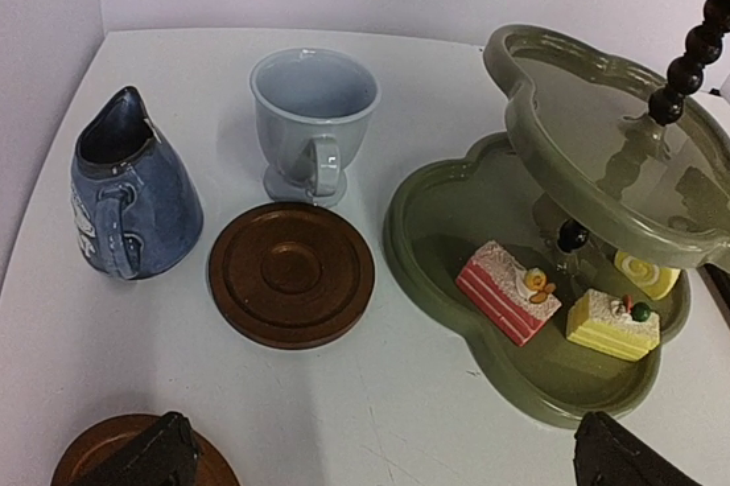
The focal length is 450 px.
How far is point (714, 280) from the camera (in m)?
0.376
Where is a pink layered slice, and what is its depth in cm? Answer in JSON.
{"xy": [487, 276], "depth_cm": 28.7}
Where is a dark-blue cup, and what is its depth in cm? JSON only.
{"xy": [135, 201], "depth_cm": 22.8}
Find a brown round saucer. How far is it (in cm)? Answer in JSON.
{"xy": [291, 270], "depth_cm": 28.9}
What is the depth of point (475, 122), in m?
0.455
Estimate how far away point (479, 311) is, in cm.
29.7
